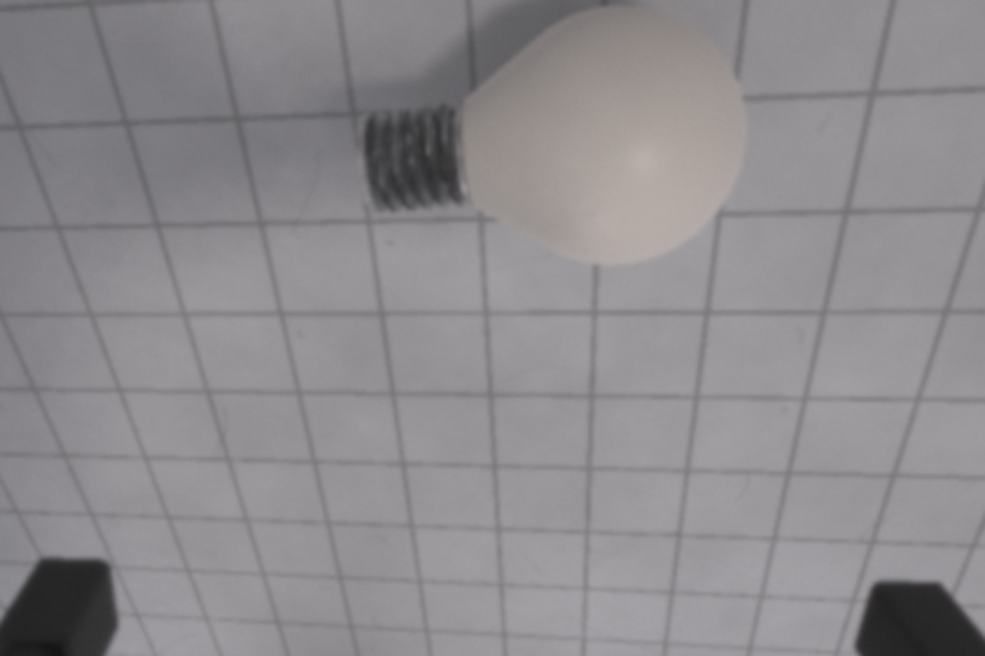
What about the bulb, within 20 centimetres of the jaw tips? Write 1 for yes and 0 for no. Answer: 1
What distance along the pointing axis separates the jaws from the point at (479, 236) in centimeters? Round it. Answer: 17 centimetres
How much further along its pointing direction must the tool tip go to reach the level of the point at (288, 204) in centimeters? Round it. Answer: 18 centimetres
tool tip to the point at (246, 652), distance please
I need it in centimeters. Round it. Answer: 34 centimetres
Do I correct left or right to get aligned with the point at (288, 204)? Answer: Left
